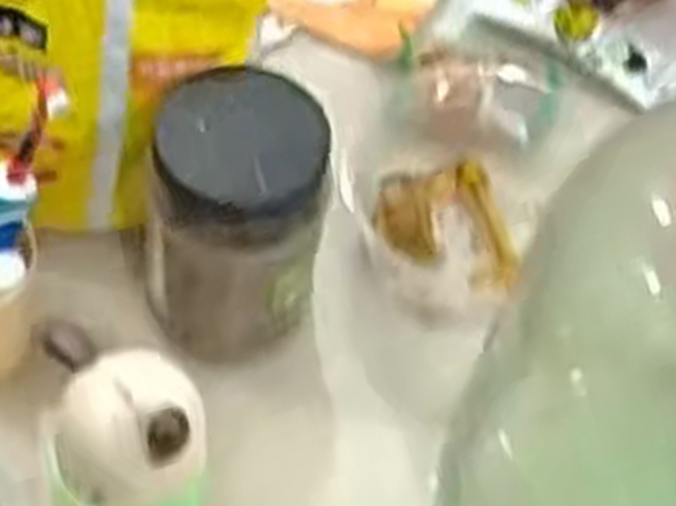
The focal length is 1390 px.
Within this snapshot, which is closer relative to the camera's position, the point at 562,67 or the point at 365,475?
the point at 365,475

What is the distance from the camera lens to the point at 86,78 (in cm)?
73.0

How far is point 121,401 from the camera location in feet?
1.85

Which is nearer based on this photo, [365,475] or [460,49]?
[365,475]

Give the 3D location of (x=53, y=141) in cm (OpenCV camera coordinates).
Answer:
(-15.6, -6.2, 75.7)

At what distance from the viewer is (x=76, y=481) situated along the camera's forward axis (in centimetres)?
59.1

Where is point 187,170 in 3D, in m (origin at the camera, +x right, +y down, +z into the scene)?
(-0.074, -0.041, 0.684)

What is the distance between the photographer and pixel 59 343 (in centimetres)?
59.4

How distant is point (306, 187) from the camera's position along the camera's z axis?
725 millimetres

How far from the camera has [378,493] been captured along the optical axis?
30.75 inches

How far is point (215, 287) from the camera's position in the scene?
78.4cm

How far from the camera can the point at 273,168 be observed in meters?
0.70

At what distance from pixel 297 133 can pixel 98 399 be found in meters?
0.21

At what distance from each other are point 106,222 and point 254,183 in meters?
0.15

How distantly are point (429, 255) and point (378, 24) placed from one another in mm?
190

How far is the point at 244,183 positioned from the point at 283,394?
17.2cm

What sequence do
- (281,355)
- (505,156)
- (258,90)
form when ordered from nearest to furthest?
(258,90), (281,355), (505,156)

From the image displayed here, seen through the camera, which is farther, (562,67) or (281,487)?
(562,67)

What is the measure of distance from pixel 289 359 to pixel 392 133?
0.556 ft

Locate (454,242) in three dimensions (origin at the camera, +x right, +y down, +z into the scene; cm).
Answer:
(7.2, -0.6, 87.5)

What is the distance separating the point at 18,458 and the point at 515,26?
1.484ft

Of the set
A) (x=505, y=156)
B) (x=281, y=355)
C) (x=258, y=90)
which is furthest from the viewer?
(x=505, y=156)

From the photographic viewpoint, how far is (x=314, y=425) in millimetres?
801
